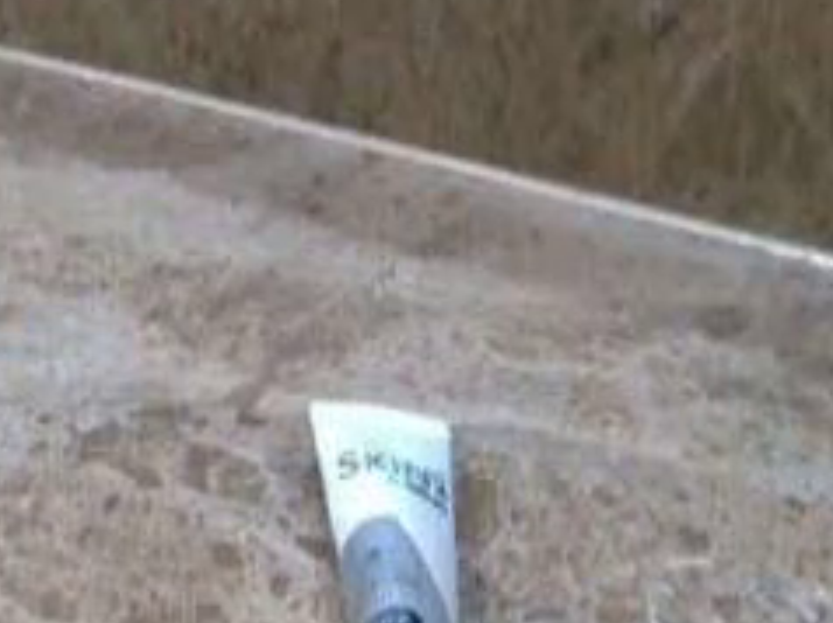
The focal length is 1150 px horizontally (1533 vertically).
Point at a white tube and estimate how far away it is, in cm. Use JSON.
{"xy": [386, 460], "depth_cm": 25.2}
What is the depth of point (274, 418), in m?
0.289
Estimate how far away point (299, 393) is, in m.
0.297
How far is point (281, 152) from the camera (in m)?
0.389
